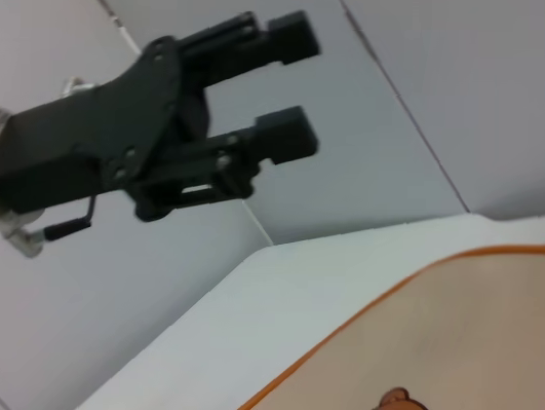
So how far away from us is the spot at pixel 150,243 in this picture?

867 mm

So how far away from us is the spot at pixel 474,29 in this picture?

482 mm

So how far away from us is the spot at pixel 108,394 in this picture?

723 mm

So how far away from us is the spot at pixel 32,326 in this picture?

780 mm

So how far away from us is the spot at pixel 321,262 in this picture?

695 mm

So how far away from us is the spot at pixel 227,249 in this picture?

921 mm

